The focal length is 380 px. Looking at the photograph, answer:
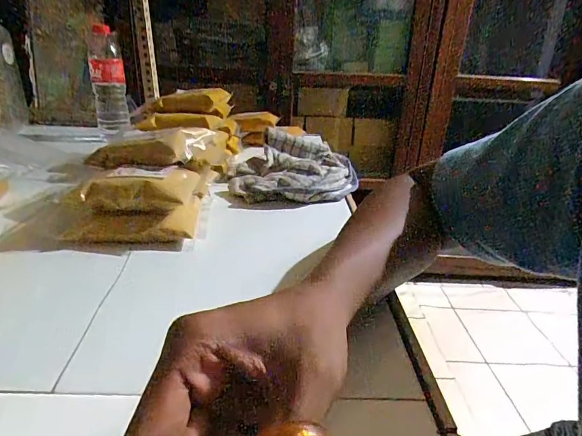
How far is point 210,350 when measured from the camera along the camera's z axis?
159mm

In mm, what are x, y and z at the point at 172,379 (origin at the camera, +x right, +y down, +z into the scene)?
(-47, 64, 151)

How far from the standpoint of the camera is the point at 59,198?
15.30 inches

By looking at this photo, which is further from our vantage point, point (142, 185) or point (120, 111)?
point (120, 111)

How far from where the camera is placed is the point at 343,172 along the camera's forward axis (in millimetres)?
604

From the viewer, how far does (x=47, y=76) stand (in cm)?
106.1

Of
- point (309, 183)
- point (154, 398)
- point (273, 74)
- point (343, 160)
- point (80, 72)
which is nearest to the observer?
point (154, 398)

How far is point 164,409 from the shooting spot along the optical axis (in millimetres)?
146

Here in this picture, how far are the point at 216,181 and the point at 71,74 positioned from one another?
76.8 centimetres

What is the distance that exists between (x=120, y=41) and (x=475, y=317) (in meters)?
1.493

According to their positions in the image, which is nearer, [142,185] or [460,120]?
[142,185]

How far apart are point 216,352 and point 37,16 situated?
112.3cm

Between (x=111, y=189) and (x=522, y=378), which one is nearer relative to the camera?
(x=111, y=189)

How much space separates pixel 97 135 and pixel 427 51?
694 mm

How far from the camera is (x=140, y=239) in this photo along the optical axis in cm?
40.3

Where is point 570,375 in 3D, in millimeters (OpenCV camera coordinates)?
(907, 513, 1237)

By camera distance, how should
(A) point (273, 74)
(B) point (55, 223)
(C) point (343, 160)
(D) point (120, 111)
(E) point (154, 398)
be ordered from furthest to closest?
(A) point (273, 74), (D) point (120, 111), (C) point (343, 160), (B) point (55, 223), (E) point (154, 398)

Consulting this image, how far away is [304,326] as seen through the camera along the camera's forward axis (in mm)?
184

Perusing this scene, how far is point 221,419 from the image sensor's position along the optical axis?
0.156m

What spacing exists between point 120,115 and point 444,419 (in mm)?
809

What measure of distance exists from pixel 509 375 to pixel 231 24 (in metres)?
1.332

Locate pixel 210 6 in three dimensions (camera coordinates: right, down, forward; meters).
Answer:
(-0.097, -0.255, 0.458)

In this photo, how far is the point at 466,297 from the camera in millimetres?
1517
